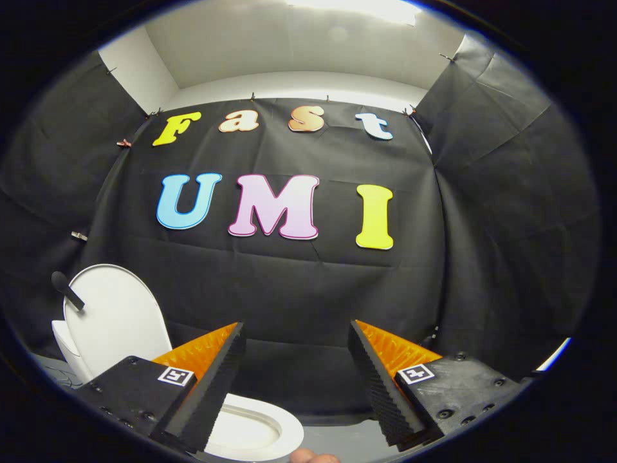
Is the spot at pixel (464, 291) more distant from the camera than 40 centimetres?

yes

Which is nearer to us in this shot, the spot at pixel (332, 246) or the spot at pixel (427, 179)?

the spot at pixel (332, 246)

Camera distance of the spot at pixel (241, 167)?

92.1 centimetres

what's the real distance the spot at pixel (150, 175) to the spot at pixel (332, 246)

106.0 centimetres

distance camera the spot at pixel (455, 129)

76.1 centimetres

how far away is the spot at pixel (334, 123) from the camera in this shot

105.2 centimetres

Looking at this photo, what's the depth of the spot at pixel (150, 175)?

89.6 centimetres

